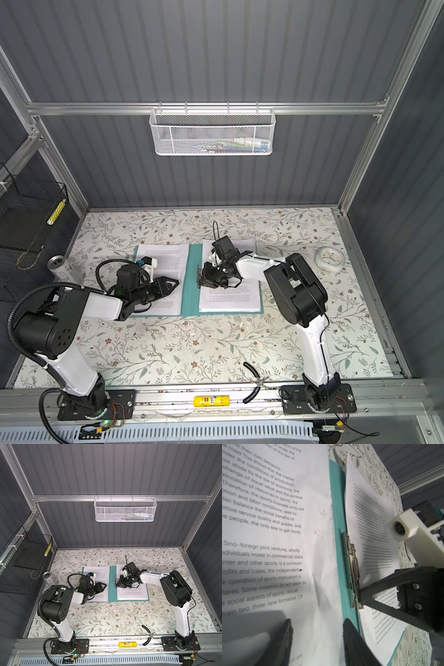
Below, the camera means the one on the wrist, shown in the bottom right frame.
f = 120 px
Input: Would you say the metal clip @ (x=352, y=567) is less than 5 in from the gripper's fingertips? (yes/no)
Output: yes
